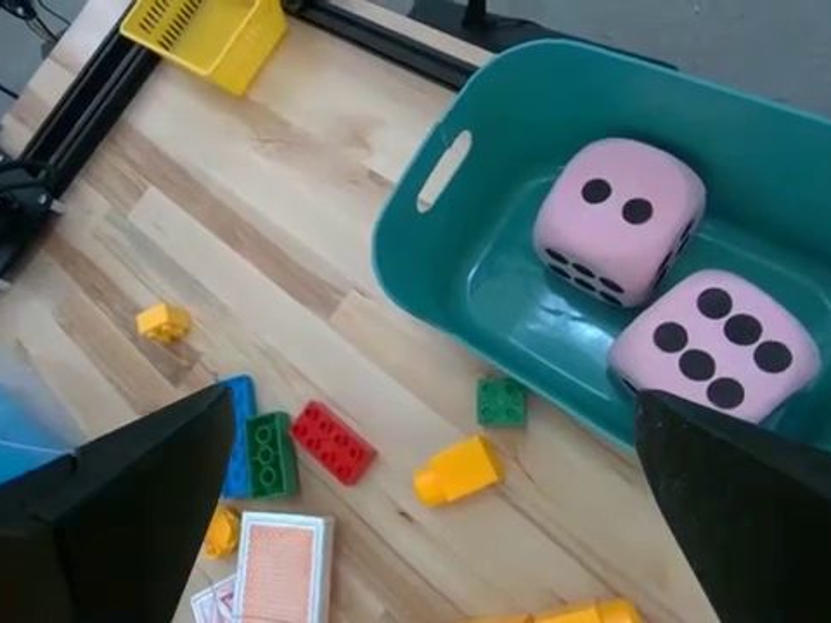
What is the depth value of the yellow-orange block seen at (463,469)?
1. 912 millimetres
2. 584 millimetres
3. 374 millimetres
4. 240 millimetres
3. 374 millimetres
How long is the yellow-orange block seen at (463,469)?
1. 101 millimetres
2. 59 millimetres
2. 59 millimetres
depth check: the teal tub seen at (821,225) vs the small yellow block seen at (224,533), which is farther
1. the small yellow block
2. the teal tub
1. the small yellow block
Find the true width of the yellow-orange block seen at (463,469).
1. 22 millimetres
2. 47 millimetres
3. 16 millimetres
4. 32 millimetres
4. 32 millimetres
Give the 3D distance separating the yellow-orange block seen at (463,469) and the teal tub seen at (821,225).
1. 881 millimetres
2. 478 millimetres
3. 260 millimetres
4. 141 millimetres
3. 260 millimetres
